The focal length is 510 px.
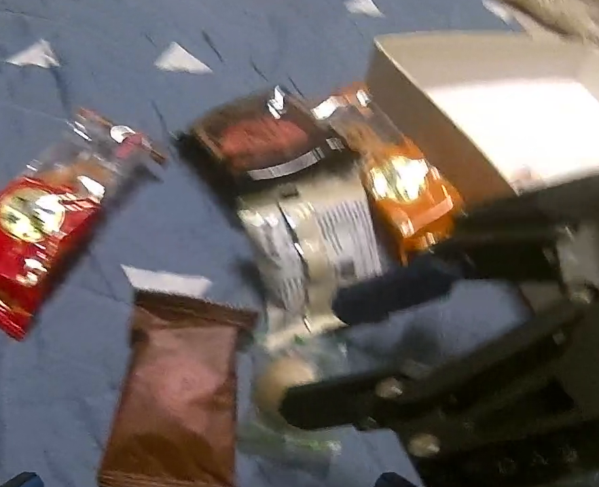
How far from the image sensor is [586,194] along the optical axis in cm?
17.7

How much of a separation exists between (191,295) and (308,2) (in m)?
0.329

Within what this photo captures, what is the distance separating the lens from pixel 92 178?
0.243m

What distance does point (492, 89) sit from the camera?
0.424m

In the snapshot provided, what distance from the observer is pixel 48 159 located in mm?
240

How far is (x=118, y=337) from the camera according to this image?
0.212 metres

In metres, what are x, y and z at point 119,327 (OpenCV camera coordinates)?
(-0.081, 0.037, 0.215)

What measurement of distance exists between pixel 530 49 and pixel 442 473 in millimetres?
444

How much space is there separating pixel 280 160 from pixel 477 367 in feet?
0.565

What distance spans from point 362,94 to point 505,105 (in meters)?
0.163

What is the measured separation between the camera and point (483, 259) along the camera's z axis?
19.4 centimetres

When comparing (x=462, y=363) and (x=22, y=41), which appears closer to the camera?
(x=462, y=363)

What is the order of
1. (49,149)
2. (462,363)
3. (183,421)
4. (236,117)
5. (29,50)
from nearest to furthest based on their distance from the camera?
(462,363) → (183,421) → (49,149) → (236,117) → (29,50)

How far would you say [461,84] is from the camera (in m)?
0.413

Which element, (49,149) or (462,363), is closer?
(462,363)

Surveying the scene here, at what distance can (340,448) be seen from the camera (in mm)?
202

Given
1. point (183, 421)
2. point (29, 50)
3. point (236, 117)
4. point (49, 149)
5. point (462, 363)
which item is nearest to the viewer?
point (462, 363)

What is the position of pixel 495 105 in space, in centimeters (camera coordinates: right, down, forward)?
(17.1, -12.5, 40.8)

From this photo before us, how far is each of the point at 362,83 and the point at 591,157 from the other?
0.227m

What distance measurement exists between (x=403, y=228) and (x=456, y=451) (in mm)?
168

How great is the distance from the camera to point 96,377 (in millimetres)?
198

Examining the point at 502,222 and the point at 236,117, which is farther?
the point at 236,117

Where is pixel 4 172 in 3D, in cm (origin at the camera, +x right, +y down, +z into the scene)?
(-16.1, -4.7, 24.9)
